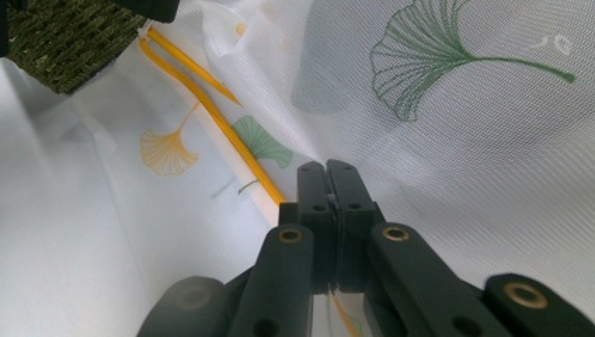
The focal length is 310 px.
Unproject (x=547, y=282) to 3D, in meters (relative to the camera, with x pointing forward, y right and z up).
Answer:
(0.122, 0.101, -0.046)

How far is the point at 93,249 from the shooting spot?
187mm

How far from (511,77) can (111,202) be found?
0.248 metres

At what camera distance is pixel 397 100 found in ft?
0.568

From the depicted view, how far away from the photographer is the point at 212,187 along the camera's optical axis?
0.185 meters

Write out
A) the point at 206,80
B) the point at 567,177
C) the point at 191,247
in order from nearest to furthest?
the point at 567,177 → the point at 191,247 → the point at 206,80

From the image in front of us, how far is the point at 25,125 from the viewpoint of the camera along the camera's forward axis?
265 mm

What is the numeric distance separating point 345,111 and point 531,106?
3.67 inches

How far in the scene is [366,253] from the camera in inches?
3.09

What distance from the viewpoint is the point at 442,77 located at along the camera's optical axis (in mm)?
168

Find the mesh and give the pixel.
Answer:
[455,127]

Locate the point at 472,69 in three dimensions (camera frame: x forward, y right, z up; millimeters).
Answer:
(165, 95, 54)

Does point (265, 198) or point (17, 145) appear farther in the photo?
point (17, 145)

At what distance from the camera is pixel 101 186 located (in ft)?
0.685

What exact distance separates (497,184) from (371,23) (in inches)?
4.29

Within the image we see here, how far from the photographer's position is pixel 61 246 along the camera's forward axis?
195 millimetres

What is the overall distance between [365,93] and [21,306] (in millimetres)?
241

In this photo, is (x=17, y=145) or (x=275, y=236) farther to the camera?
(x=17, y=145)
